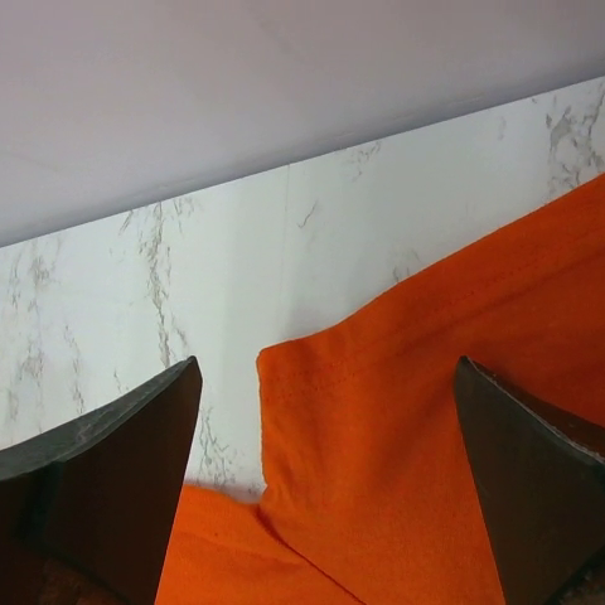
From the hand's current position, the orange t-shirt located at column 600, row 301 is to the right.
